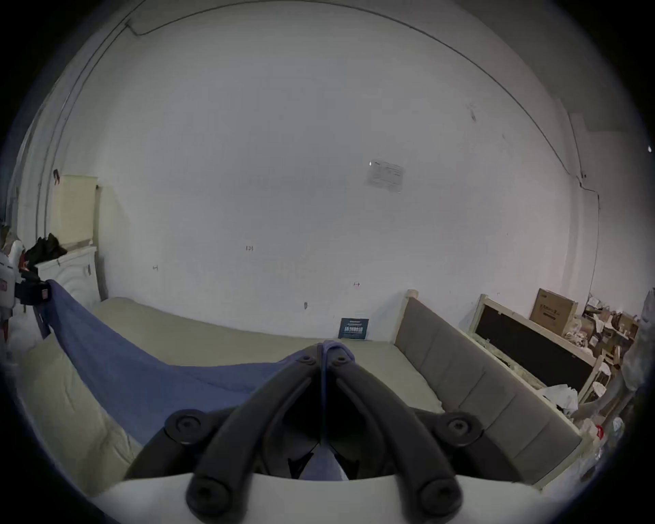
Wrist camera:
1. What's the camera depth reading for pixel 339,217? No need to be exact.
Approx. 0.99 m.
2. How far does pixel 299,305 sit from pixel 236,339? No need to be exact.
Approx. 0.39 m.
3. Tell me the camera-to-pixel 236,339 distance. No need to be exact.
Approx. 0.89 m.
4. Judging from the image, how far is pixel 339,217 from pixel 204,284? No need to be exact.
Approx. 0.83 m.
